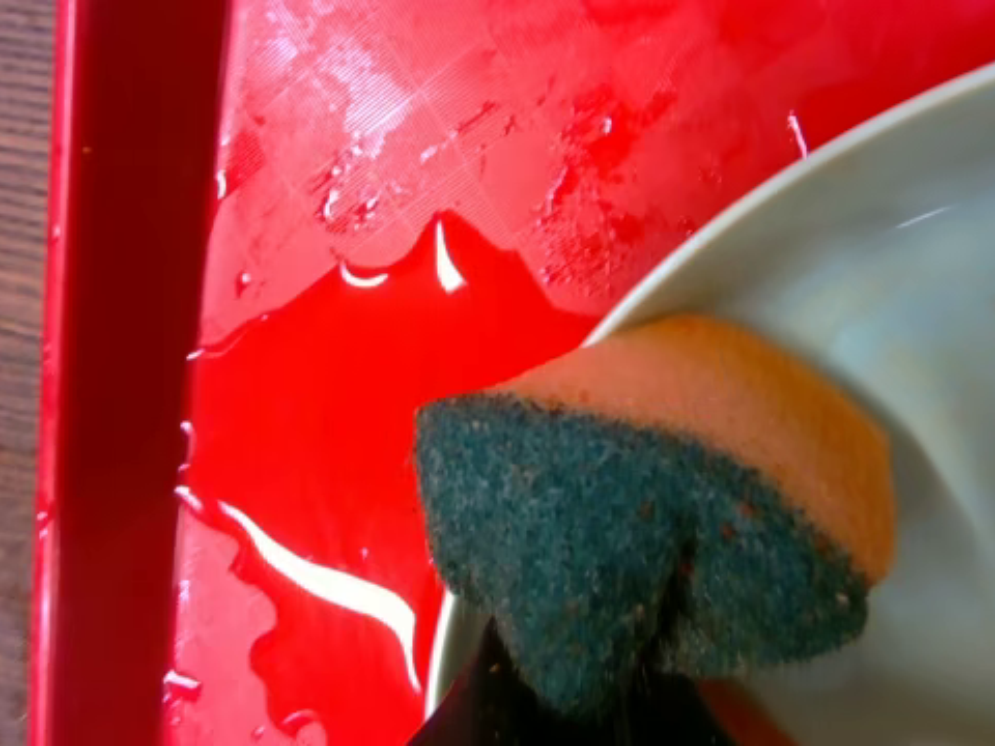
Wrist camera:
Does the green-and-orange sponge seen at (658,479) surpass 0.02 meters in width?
Yes.
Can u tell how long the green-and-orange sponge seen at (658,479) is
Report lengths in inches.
2.2 inches.
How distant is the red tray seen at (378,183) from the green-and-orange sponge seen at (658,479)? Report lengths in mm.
64 millimeters.
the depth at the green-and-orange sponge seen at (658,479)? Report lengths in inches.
2.6 inches.
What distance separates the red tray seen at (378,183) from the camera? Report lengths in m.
0.101 meters.
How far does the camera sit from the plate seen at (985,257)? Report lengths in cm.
8.0 centimeters.
